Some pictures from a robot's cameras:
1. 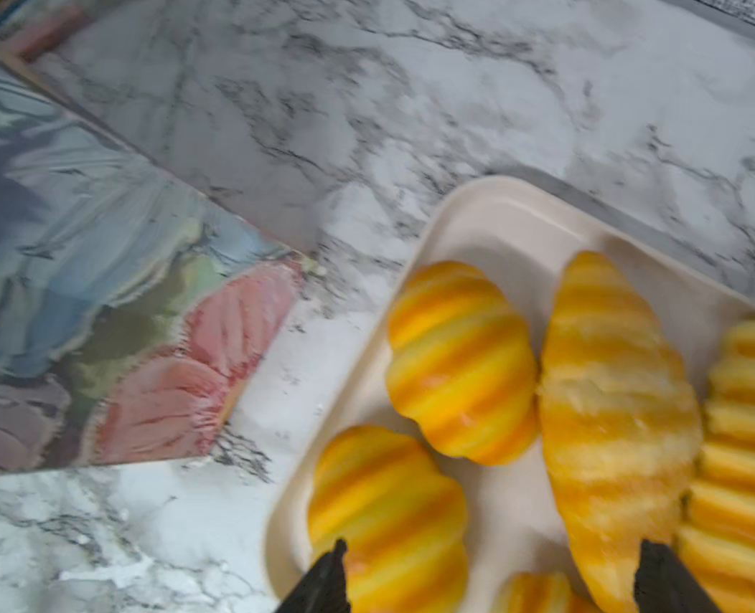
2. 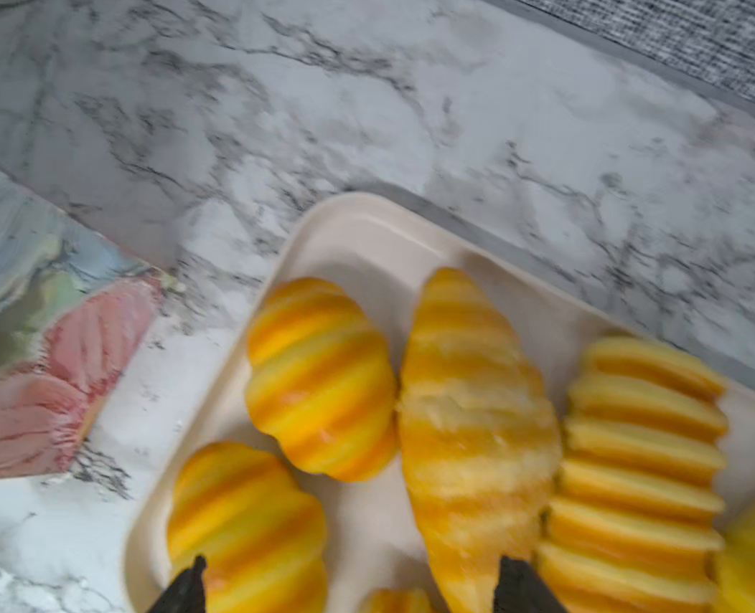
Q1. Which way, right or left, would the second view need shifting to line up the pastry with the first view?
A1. right

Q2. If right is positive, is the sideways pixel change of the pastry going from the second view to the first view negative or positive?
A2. positive

